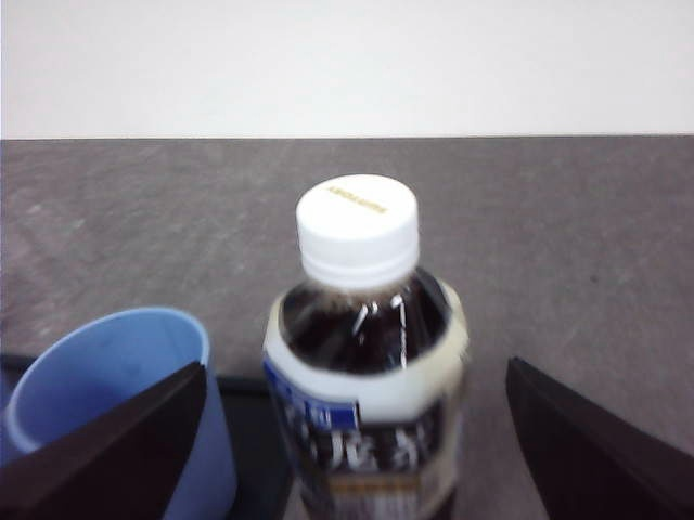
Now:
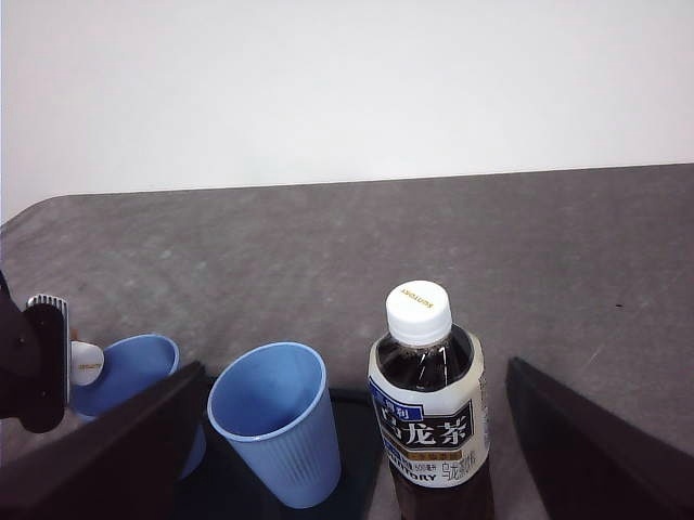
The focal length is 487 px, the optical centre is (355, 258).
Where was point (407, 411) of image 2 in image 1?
[329, 414]
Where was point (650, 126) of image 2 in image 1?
[617, 88]
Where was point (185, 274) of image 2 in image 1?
[56, 233]
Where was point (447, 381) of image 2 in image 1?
[405, 360]
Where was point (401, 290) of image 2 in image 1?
[328, 188]
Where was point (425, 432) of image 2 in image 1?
[361, 451]
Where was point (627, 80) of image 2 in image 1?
[597, 31]
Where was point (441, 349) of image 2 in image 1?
[397, 301]
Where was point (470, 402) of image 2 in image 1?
[441, 396]
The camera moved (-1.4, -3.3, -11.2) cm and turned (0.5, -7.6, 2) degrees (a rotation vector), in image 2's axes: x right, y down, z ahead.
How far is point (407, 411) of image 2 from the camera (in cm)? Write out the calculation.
Same point in image 1: (329, 414)
Lens distortion: small
Corrected for the turn = (329, 414) rotated by (-0.5, 7.6, -2) degrees = (399, 419)
Shift in x = 399 - 407 = -8 px, too small to triangulate
Estimated depth ~ 23.6 cm
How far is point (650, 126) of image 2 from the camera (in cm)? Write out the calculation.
Same point in image 1: (617, 88)
Lens distortion: small
Corrected for the turn = (617, 88) rotated by (-0.5, 7.6, -2) degrees = (699, 67)
Shift in y = 67 - 126 = -59 px
Pixels from centre = 67 - 258 = -191 px
Depth = (focal length * move down - pixels from centre * move ahead) / shift = (487 * (-3.3) - (-191) * (-11.2)) / (-59) = (-1607.1 - 2139.2) / (-59) = -3746.3 / (-59) = 63.5 cm
